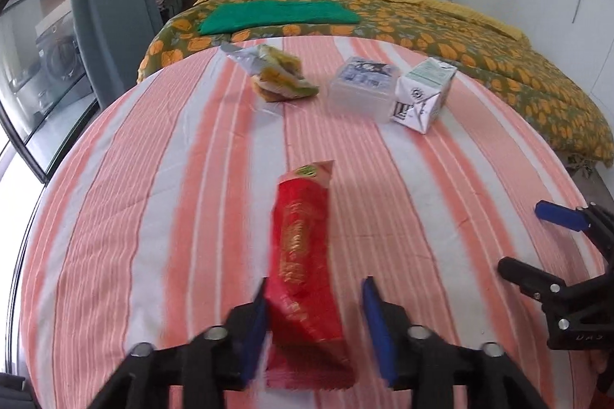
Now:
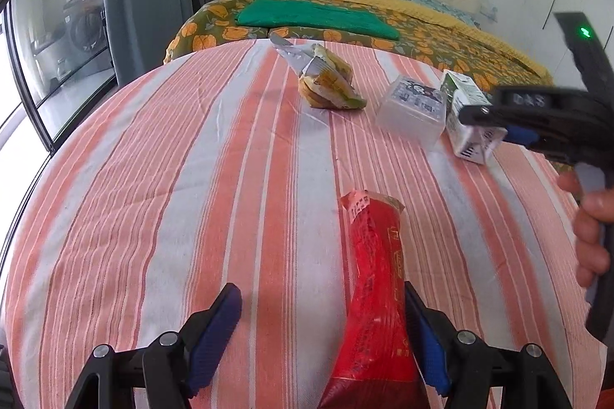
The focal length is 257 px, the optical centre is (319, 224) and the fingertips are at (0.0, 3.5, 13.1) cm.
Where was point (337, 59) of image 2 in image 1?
[282, 54]
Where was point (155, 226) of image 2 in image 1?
[136, 228]
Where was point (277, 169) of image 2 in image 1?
[236, 164]
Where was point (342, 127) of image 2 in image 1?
[295, 116]
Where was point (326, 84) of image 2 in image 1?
[271, 80]
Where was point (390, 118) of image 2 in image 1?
[339, 99]
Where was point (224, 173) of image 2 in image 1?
[190, 174]
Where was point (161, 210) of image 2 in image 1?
[141, 213]
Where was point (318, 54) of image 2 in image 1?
[261, 54]
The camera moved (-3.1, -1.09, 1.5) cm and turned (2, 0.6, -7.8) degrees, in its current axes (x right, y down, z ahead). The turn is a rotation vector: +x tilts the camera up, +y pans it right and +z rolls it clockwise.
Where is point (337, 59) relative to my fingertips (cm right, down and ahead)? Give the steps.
Match in image 1: (282, 54)
Lens distortion: too large to triangulate
Estimated depth ≈ 18.1 cm
Right of the camera ≈ 1.5 cm
Down from the camera ≈ -13.7 cm
Offset = (right, down, depth) − fingertips = (1.5, -13.7, 18.1) − (0.0, 3.5, 13.1) = (1.5, -17.2, 5.0) cm
Is that point where the fingertips would close? no
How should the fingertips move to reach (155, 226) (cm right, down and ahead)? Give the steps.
Match in image 1: (136, 228)
Lens distortion: too large to triangulate
Estimated depth ≈ 13.2 cm
Right of the camera ≈ -9.9 cm
Down from the camera ≈ 0.2 cm
Offset = (right, down, depth) − fingertips = (-9.9, 0.2, 13.2) − (0.0, 3.5, 13.1) = (-9.9, -3.3, 0.1) cm
Is that point where the fingertips would close? no
